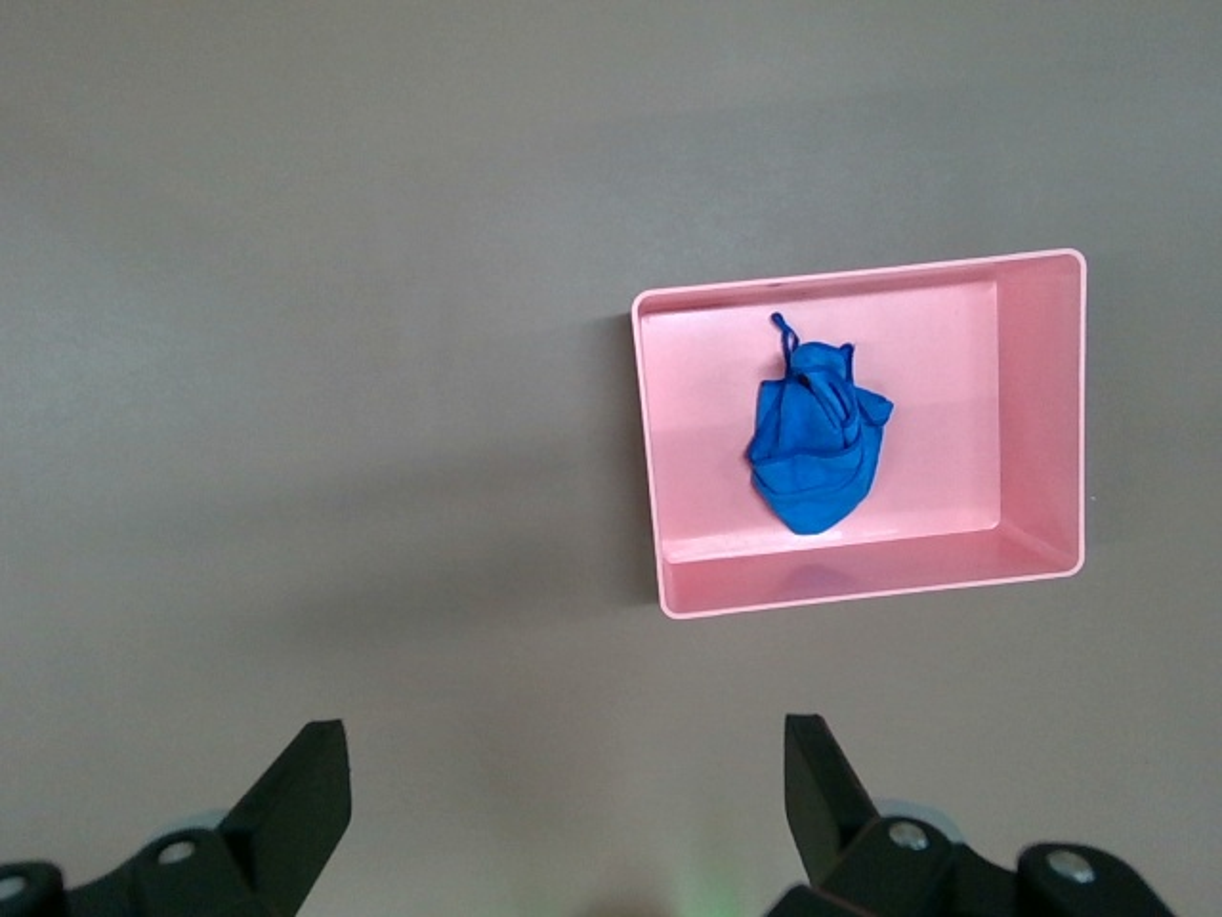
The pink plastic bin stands 8 centimetres high.
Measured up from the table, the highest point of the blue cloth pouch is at 4 centimetres.
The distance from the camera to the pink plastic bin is 62 centimetres.
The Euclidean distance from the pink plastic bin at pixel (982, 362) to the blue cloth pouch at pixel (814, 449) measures 17 centimetres.
